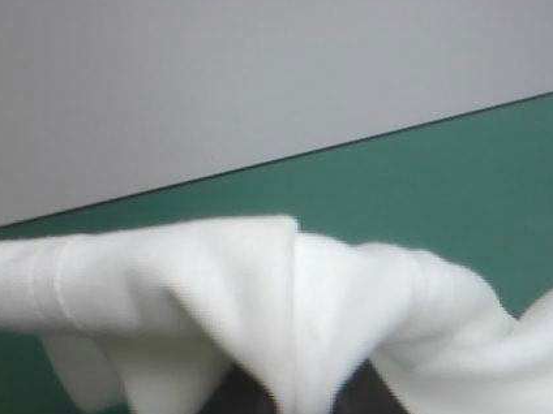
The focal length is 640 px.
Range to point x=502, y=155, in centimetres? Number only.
30.6

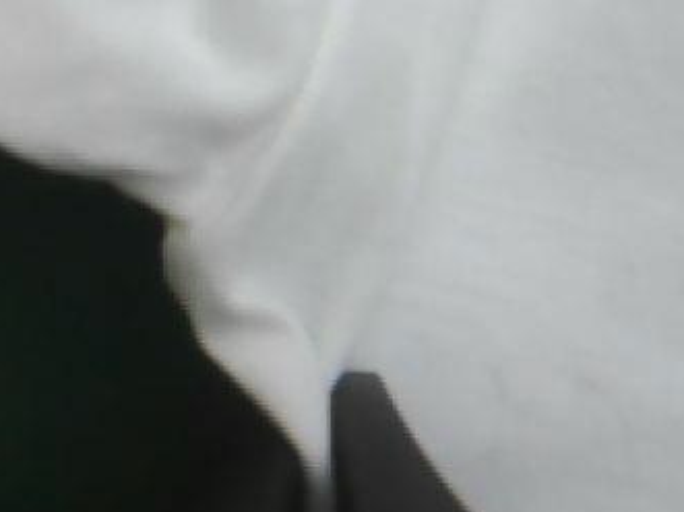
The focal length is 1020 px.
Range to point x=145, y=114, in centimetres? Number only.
12.0

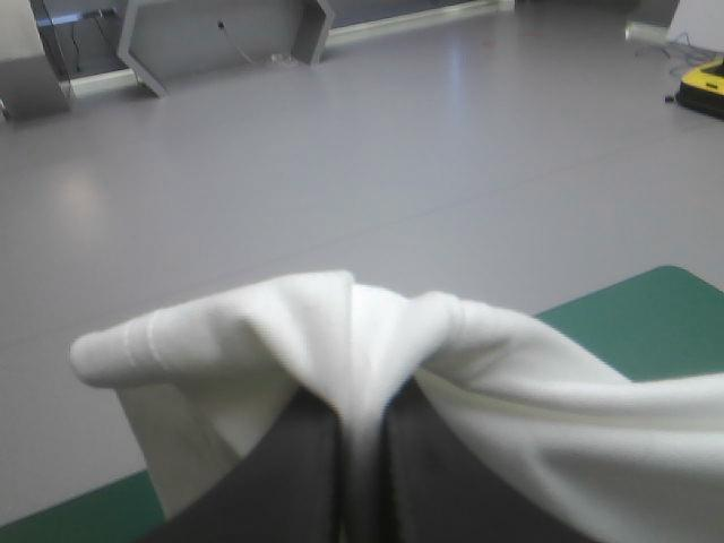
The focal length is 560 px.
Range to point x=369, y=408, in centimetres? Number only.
9.4

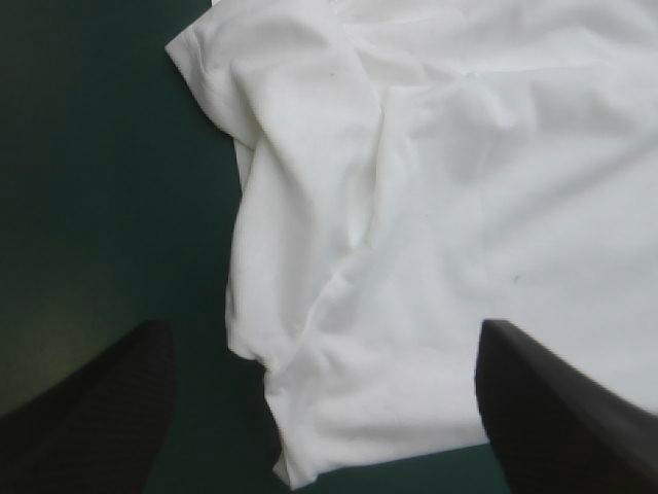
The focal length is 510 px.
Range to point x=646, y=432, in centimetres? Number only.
7.3

